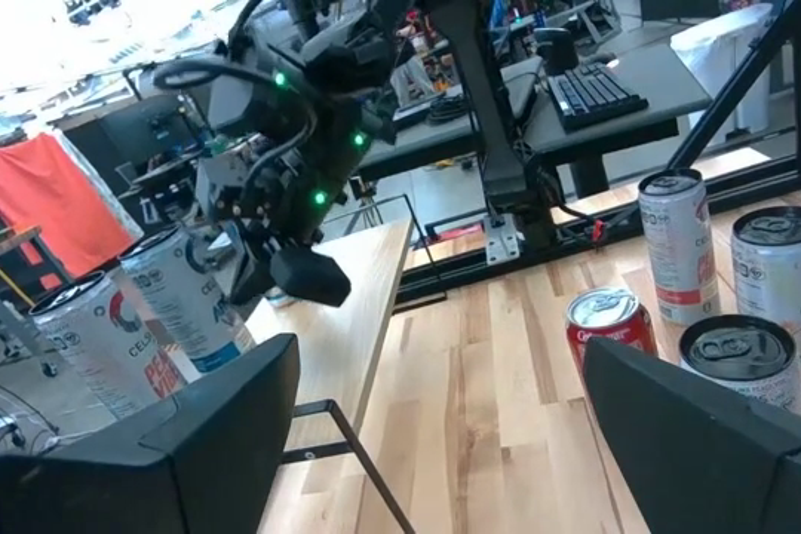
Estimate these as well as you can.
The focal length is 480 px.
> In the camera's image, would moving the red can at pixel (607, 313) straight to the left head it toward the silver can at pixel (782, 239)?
no
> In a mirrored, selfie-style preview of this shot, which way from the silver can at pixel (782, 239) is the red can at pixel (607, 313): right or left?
right
